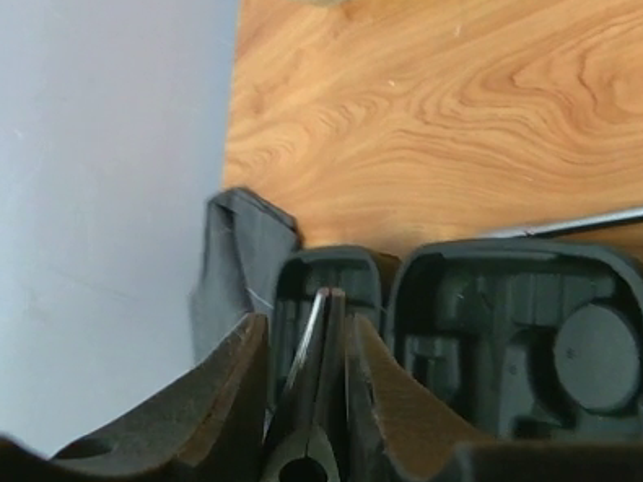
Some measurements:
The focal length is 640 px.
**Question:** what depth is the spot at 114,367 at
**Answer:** approx. 0.714 m

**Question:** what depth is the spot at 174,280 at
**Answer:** approx. 0.738 m

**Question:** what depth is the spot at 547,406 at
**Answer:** approx. 0.220 m

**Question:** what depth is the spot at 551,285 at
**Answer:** approx. 0.238 m

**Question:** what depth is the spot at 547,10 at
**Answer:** approx. 0.263 m

